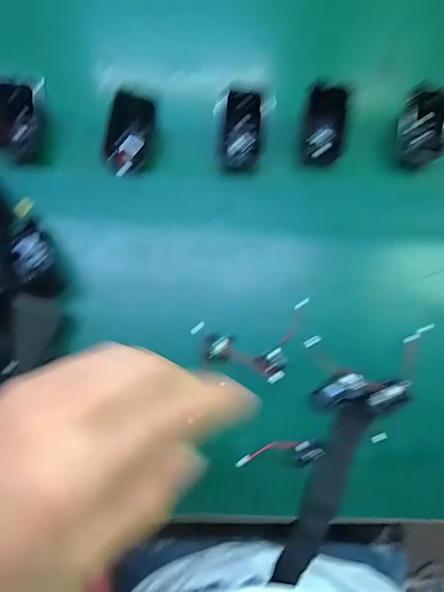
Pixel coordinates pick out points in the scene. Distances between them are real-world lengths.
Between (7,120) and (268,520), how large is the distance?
421mm

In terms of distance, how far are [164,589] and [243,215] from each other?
0.385m

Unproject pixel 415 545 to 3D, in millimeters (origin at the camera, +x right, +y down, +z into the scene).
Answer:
(471, 609, 923)

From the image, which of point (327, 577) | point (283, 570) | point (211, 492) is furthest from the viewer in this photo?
point (327, 577)

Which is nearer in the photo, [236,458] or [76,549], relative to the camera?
[76,549]

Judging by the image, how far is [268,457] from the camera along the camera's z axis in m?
0.312

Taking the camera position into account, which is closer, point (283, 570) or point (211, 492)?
point (211, 492)

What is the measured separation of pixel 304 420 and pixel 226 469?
7.7cm

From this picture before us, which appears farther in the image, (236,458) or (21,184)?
(21,184)

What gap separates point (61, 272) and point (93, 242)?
40mm

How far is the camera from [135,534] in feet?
0.533

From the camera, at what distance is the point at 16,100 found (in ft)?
1.152

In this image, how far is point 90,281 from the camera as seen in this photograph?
0.344m

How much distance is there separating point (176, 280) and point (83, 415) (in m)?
0.217

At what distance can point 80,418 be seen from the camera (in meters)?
0.142

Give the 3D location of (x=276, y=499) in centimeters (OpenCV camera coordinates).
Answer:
(4.4, 16.5, 30.7)

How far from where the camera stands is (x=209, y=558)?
38.0 centimetres

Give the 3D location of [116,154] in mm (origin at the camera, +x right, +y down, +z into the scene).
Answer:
(-103, -139, 372)

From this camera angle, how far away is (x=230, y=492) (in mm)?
304

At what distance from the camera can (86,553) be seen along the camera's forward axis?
0.152 meters

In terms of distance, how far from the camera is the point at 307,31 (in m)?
0.834

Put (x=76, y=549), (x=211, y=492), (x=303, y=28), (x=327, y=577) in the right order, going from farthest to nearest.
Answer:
(x=303, y=28) > (x=327, y=577) > (x=211, y=492) > (x=76, y=549)

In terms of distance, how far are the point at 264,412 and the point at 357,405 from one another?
7.9 centimetres
